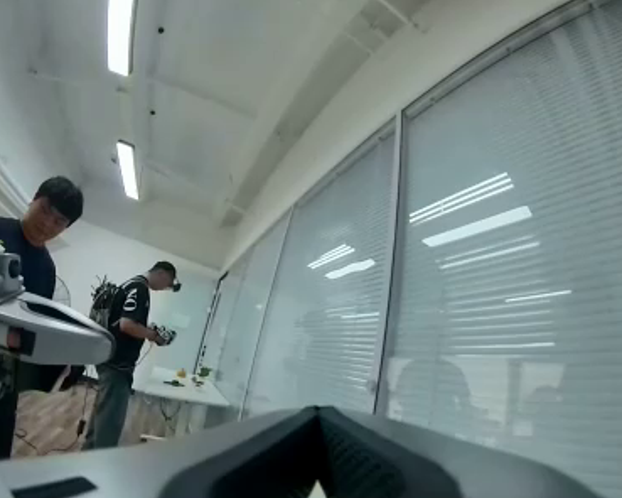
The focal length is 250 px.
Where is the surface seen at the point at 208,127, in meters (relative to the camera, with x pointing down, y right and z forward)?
(-1.424, -1.188, 2.766)

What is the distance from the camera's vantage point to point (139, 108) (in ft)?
7.90

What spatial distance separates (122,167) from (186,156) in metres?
0.83

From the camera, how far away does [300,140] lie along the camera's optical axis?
259.5 cm

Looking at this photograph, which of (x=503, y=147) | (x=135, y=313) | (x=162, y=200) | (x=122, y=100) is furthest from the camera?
(x=162, y=200)

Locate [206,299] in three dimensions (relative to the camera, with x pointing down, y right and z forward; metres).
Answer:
(0.823, -1.762, 4.058)

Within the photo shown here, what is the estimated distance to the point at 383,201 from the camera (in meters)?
0.99

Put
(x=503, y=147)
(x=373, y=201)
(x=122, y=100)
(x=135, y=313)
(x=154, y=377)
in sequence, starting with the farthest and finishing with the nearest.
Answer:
(x=122, y=100), (x=154, y=377), (x=135, y=313), (x=373, y=201), (x=503, y=147)

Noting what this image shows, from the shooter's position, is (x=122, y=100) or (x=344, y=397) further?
(x=122, y=100)

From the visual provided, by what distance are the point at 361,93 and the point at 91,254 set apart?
4442 millimetres

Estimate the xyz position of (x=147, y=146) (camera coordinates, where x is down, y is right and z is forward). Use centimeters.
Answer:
(-141.6, -217.9, 303.9)

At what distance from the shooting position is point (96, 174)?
11.422ft

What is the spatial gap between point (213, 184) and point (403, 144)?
324.1 cm

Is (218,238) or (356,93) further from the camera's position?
(218,238)

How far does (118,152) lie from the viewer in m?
2.44

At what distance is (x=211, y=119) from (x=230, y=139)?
0.32 meters

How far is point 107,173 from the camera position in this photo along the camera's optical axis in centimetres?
341.8

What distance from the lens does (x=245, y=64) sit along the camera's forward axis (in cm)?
209.0

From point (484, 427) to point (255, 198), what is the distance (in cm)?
358.8

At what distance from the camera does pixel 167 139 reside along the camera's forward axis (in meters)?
2.94

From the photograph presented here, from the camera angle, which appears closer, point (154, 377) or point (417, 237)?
point (417, 237)

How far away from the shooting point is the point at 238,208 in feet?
12.61

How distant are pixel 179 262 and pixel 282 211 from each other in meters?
2.76
